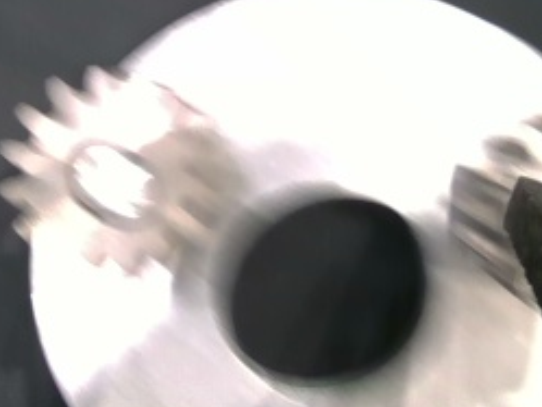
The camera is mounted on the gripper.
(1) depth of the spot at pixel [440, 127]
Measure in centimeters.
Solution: 16.2
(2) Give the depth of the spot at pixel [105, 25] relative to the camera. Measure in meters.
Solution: 0.165
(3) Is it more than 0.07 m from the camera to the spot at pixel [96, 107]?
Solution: yep
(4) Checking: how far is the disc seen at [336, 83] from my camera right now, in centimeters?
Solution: 15.9
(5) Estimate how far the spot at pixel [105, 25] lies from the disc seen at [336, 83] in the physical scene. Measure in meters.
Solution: 0.056
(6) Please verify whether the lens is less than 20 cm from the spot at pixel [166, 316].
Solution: yep
